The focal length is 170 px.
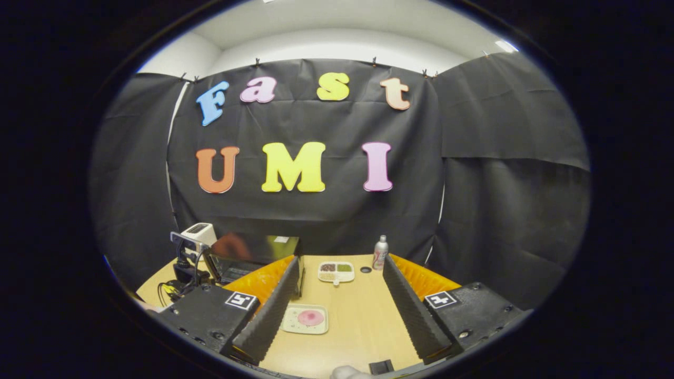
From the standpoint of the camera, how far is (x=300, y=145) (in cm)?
84.2

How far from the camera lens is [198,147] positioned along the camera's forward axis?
73.6 centimetres

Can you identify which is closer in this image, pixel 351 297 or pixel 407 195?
pixel 351 297

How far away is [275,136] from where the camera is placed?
827 millimetres

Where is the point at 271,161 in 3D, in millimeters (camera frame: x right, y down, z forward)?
(-356, -191, 834)

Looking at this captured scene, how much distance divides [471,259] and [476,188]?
40.8cm

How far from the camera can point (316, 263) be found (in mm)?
763

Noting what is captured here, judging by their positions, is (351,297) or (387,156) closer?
(351,297)

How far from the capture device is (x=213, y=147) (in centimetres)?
75.7

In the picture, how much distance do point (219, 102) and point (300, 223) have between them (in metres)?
1.033

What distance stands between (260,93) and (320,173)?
28.42 inches

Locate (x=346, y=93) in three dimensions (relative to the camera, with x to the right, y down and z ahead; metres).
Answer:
(0.049, -0.678, 0.835)

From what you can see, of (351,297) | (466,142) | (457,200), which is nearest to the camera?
(351,297)

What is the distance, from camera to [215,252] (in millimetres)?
440

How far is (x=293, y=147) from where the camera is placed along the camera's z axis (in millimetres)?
840

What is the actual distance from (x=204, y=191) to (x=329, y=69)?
3.935ft

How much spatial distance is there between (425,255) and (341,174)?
0.798 meters

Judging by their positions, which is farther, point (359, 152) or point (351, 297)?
point (359, 152)

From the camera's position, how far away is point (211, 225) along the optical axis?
711mm

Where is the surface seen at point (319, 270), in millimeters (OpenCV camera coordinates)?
(-83, 399, 691)

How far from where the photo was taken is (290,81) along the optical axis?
2.632 ft

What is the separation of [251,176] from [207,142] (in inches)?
16.56

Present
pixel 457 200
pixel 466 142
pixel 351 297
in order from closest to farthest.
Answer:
pixel 351 297 < pixel 466 142 < pixel 457 200
